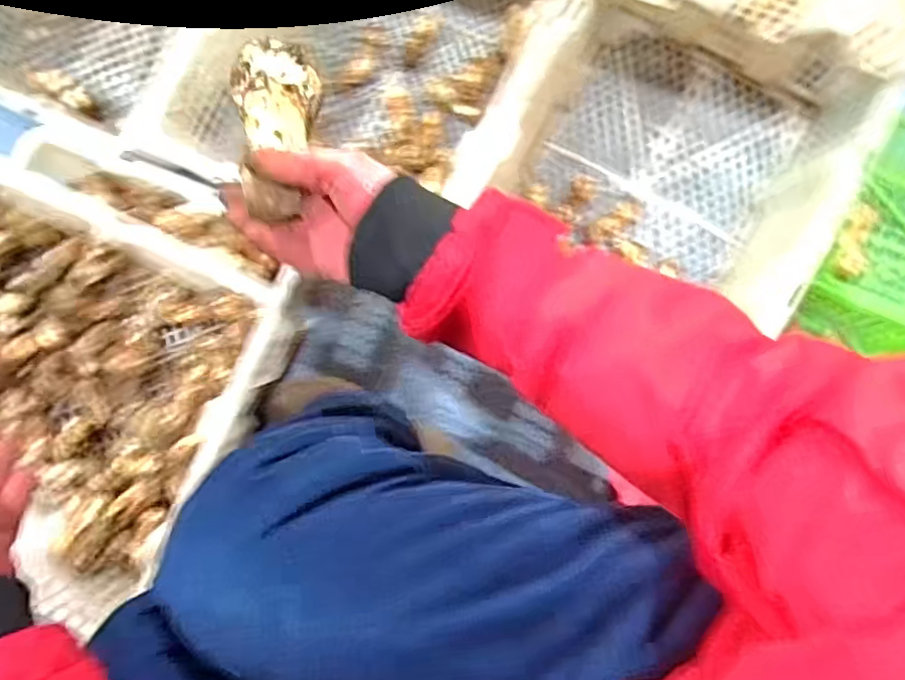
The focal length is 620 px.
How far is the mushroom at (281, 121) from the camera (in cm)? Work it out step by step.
Edge pixels: (270, 37), (290, 218)
Physical span ≈ 12.1 cm
Apparent span = √((290 - 270)² + (218 - 37)²) = 182 px
Depth = focal length · physical span / apparent span = 620 · 12.1 / 182 = 41.2 cm
